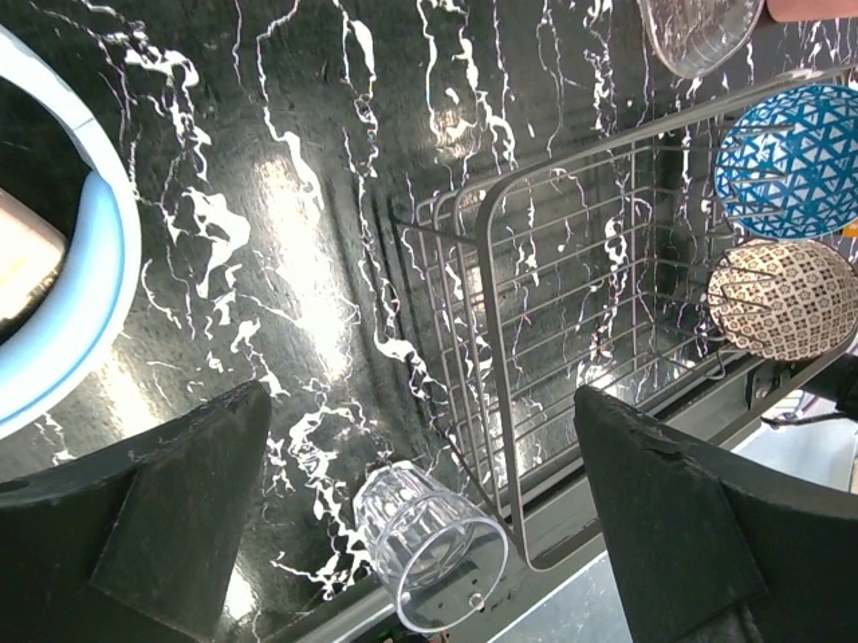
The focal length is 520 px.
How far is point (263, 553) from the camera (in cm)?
35.5
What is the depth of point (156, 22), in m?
0.243
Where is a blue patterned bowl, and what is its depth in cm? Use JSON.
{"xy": [787, 157], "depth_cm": 43.7}
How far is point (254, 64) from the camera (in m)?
0.269
